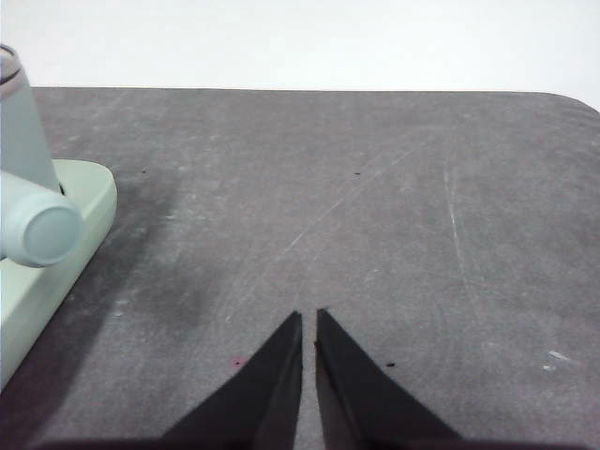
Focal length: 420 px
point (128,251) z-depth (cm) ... 33.1
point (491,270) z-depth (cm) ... 32.0
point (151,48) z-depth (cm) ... 64.7
